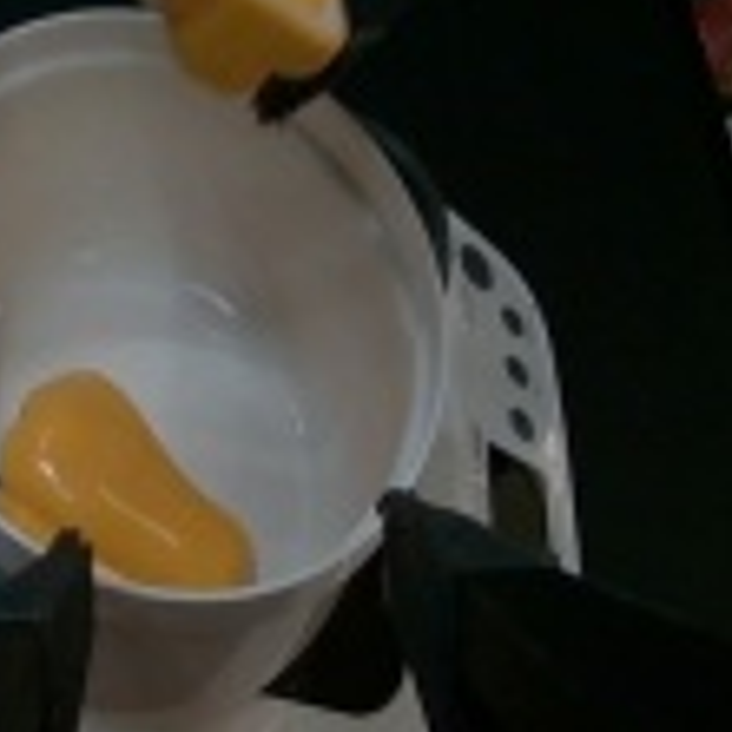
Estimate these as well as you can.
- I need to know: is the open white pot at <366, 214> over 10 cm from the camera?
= Yes.
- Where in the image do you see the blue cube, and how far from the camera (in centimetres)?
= Not in this picture.
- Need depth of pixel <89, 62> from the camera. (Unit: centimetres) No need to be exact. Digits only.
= 24
